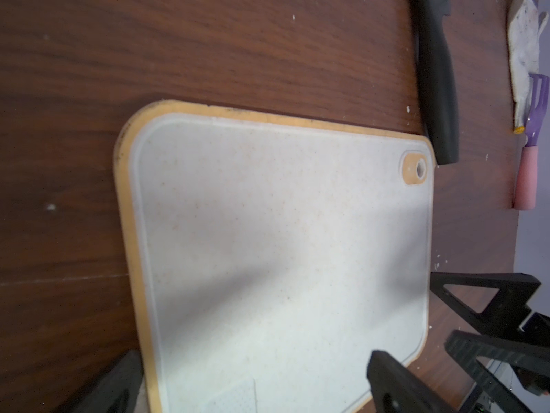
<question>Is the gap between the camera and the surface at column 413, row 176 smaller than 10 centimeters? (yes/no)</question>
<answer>no</answer>
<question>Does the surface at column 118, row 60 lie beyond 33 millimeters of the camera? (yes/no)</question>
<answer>yes</answer>
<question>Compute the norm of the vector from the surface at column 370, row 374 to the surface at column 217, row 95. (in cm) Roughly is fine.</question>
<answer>13 centimeters</answer>
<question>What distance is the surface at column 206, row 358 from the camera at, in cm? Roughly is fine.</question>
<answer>10 centimeters</answer>
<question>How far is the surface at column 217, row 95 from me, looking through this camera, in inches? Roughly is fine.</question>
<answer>4 inches</answer>
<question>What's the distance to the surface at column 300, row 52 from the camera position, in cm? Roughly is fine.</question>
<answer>13 centimeters</answer>
